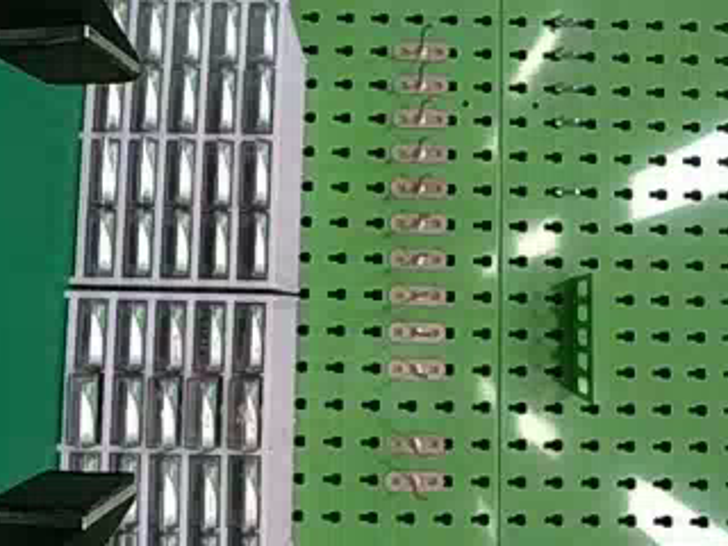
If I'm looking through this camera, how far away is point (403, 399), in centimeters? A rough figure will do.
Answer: 66 centimeters
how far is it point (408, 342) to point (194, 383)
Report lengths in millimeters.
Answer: 282 millimeters
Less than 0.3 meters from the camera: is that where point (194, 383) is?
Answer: No
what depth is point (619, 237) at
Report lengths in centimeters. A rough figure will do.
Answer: 66 centimeters
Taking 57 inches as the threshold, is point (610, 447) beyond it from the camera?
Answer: No
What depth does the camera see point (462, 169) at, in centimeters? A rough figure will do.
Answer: 68 centimeters
